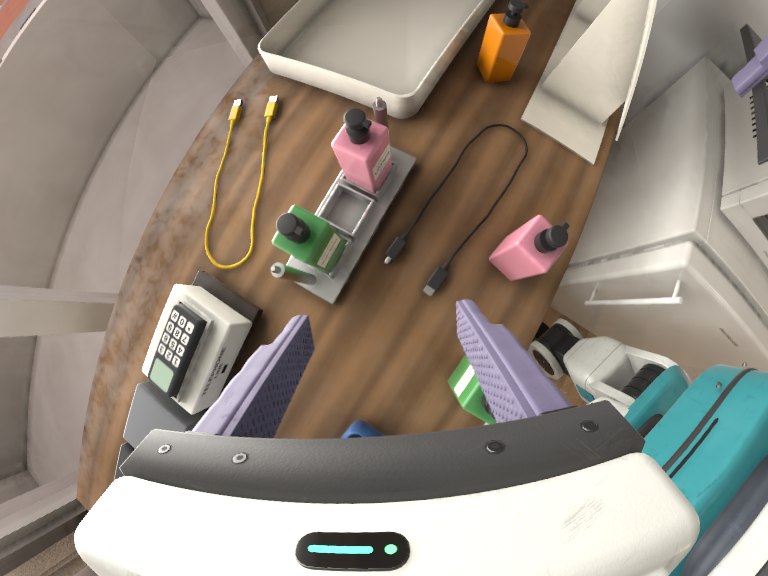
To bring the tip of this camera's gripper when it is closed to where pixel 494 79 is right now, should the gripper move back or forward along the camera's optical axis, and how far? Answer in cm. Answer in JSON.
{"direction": "forward", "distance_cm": 21.5}

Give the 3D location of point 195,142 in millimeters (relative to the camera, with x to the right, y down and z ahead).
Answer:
(-309, -238, 456)

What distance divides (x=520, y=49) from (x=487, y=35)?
1.94 inches

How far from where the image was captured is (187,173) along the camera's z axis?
0.453 metres

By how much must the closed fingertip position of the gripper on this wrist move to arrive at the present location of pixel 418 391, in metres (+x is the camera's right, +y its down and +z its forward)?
(0.044, 0.109, 0.209)

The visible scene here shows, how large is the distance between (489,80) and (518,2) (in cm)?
14.5

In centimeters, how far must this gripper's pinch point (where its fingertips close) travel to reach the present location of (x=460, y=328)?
4.7

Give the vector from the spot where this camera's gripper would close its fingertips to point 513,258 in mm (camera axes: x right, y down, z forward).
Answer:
(139, -55, 134)

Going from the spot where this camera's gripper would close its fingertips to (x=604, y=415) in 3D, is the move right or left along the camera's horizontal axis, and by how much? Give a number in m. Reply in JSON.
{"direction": "right", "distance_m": 0.054}

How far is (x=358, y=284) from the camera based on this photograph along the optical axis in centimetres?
42.7

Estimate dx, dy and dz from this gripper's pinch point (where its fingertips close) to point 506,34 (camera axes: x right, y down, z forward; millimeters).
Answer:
(154, -343, 113)

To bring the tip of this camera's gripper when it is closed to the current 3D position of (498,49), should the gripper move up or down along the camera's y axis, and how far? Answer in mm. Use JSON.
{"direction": "up", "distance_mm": 340}

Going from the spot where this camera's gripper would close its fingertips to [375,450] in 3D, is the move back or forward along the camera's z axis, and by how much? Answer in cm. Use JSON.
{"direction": "back", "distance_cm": 13.8}

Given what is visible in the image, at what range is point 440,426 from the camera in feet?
1.349

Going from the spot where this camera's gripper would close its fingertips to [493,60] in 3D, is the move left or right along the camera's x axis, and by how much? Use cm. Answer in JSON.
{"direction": "right", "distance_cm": 15.2}

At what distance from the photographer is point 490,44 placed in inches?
14.23

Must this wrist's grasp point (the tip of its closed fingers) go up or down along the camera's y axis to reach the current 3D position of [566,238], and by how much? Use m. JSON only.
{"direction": "up", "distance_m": 0.068}

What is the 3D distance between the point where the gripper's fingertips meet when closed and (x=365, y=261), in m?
0.230

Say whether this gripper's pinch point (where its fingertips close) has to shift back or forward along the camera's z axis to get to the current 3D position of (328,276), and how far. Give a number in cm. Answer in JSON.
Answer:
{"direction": "forward", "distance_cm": 18.5}

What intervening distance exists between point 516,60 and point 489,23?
69 millimetres
